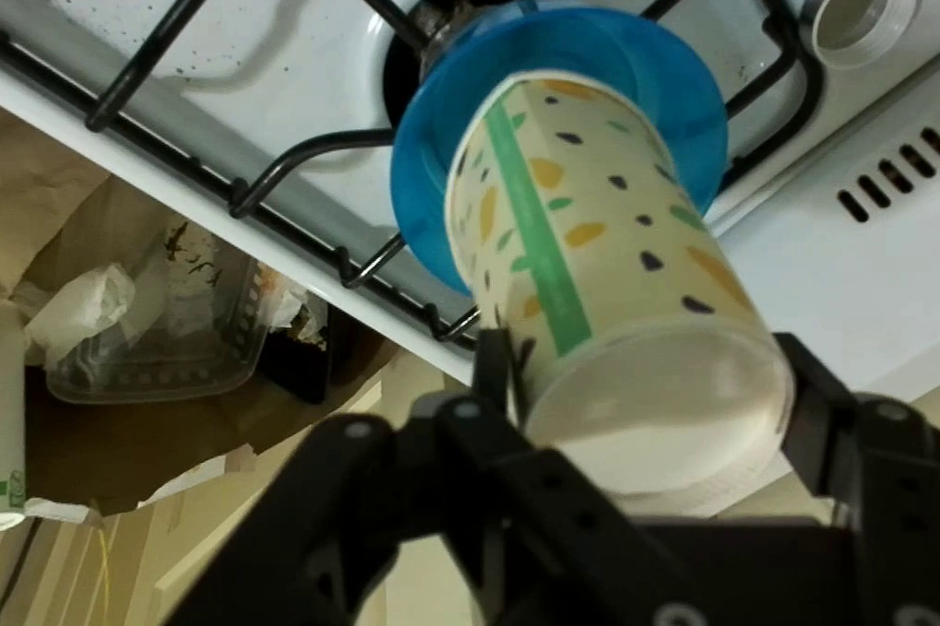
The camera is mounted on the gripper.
- the cup at (x=590, y=263) width across (inches): 2.2
- the cup at (x=590, y=263) longest visible dimension (inches): 5.2
- farther target (the cup at (x=590, y=263), the blue bowl at (x=545, y=32)): blue bowl
- the blue bowl at (x=545, y=32)–the cup at (x=590, y=263) distance (inches): 3.8
